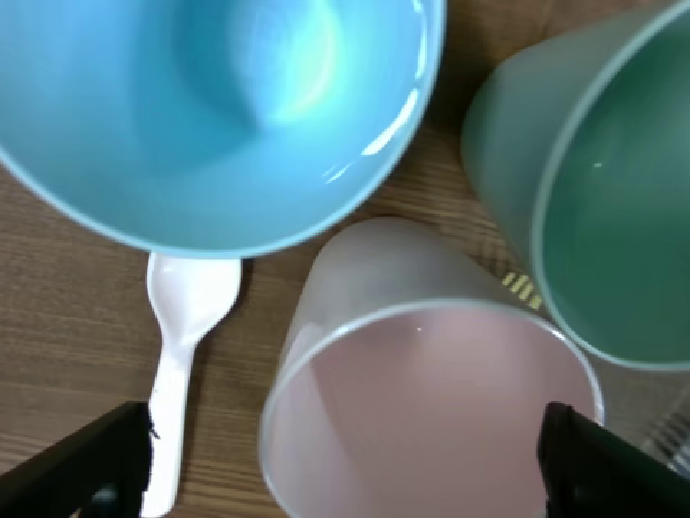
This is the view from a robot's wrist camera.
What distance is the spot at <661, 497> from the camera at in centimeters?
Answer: 5.9
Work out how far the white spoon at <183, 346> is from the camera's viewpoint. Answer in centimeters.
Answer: 17.8
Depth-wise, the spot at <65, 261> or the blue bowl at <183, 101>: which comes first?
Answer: blue bowl at <183, 101>
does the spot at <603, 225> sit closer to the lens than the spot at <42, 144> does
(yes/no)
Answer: No
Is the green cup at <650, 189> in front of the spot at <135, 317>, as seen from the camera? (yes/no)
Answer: Yes
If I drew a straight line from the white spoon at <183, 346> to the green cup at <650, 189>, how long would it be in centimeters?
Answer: 16.9
